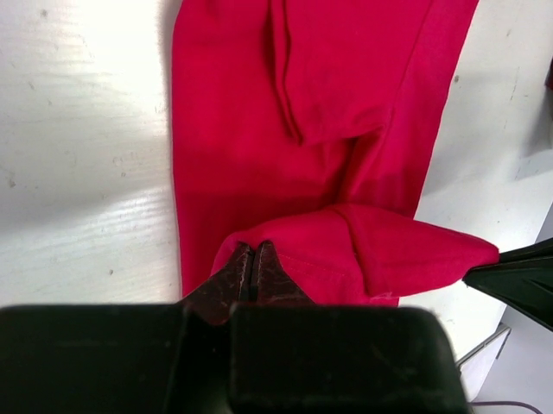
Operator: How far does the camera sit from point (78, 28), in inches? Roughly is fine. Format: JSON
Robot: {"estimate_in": 5}
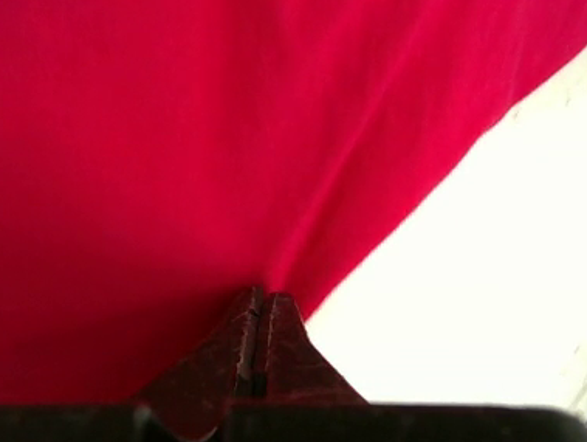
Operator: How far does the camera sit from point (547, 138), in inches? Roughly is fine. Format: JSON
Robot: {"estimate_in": 9}
